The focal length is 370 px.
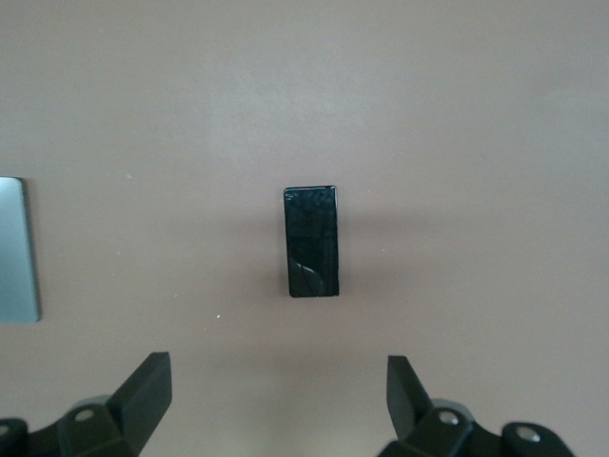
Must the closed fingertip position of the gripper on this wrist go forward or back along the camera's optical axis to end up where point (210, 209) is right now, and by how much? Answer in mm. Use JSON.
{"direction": "forward", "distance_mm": 349}

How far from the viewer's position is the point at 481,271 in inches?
20.99

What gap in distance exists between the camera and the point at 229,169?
502 mm

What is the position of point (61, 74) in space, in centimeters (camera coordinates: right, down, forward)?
(-32.1, -20.3, 47.7)

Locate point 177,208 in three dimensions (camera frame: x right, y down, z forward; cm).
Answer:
(-18.0, -2.9, 51.2)

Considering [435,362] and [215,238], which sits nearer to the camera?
[215,238]

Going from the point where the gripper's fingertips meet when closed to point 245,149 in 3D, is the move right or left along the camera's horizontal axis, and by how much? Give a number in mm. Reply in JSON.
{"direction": "left", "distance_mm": 71}

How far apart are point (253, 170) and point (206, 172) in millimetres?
65

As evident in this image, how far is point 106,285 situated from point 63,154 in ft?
0.624

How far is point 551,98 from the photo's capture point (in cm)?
48.7

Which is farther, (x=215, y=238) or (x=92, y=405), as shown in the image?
(x=215, y=238)

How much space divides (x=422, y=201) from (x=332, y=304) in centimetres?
19.6

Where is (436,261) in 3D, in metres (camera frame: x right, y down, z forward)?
(0.186, 0.045, 0.529)

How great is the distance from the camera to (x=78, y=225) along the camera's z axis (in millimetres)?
515

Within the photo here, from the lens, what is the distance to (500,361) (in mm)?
561

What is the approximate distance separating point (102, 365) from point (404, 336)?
18.15 inches

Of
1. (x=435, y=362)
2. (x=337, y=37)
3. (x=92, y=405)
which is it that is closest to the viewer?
(x=92, y=405)

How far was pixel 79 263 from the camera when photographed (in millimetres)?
525

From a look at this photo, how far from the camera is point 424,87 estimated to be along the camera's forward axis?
48.3 centimetres

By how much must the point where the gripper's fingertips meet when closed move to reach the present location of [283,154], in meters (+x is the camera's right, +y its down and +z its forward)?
(-0.021, -0.162, 0.335)

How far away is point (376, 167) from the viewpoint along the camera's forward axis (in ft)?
1.651

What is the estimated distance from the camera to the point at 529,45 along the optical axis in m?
0.474

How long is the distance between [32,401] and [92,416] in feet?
2.051

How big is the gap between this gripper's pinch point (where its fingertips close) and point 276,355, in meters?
0.414

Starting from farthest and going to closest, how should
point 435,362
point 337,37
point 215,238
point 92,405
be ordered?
point 435,362
point 215,238
point 337,37
point 92,405

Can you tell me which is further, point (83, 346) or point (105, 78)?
point (83, 346)

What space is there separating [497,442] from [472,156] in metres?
0.465
